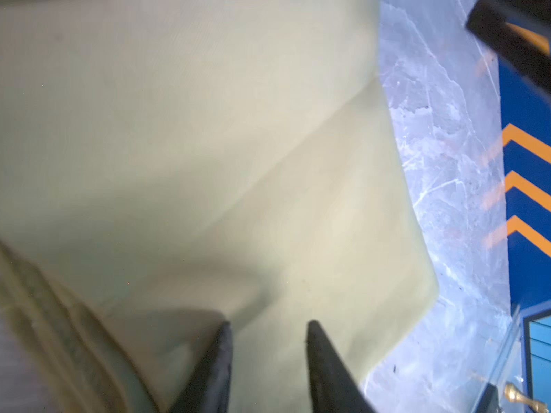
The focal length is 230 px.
<question>the depth at point (x=76, y=104)?</question>
<answer>Approx. 67 mm</answer>
<question>What's the as-the-crow-flies distance from point (x=96, y=121) to point (x=94, y=34)?</question>
<answer>Approx. 24 mm</answer>
<question>Point (x=96, y=121) is it farther from camera than point (x=481, y=314)? Write 1 for yes and 0 for no.</question>
<answer>0</answer>
<question>What is the depth value of point (x=496, y=321)?</question>
<answer>Approx. 391 mm</answer>
<question>Estimate depth: point (x=14, y=98).</question>
<answer>Approx. 61 mm</answer>
<question>Of point (x=259, y=314) and point (x=94, y=34), which is a longer way from the camera?</question>
<answer>Point (x=259, y=314)</answer>
<question>Estimate the distance that separates point (x=259, y=314) and point (x=14, y=98).</question>
<answer>Approx. 105 mm</answer>
